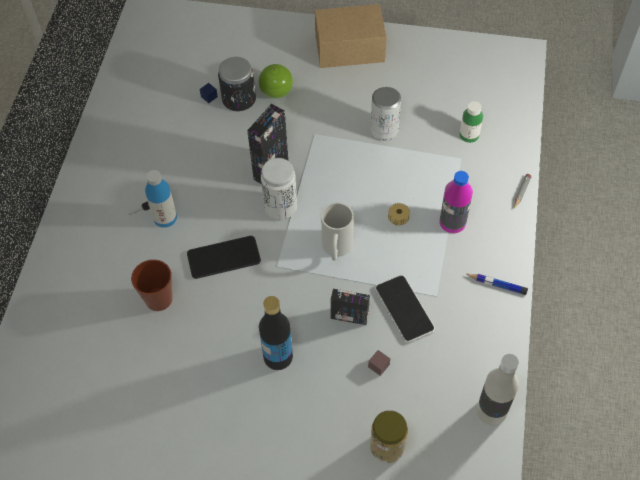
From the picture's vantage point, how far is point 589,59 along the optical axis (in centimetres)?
313.8

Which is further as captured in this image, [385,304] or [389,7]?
[389,7]

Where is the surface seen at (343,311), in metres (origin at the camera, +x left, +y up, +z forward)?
(-0.048, -0.145, 1.916)

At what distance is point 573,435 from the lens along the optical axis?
8.041 feet

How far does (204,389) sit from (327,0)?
1.841m

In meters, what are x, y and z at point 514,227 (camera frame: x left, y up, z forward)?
(-0.427, 0.027, 2.069)

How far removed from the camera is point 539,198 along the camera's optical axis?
112.04 inches

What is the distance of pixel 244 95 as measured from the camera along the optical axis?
220.6 centimetres

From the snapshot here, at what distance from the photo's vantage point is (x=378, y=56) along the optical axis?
2.310 meters

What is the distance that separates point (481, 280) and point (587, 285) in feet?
2.683

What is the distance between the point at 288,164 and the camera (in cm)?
199.4

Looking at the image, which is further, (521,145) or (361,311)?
(521,145)

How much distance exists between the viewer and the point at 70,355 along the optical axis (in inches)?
75.68

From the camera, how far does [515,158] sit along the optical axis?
216.8cm

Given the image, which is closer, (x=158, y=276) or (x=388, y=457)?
(x=388, y=457)

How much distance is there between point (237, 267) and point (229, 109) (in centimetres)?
44.0

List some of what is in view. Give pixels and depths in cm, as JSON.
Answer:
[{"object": "block", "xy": [208, 93], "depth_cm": 224.8}, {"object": "bottle", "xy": [275, 335], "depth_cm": 177.3}]

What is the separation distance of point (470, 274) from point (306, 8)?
1.603 metres
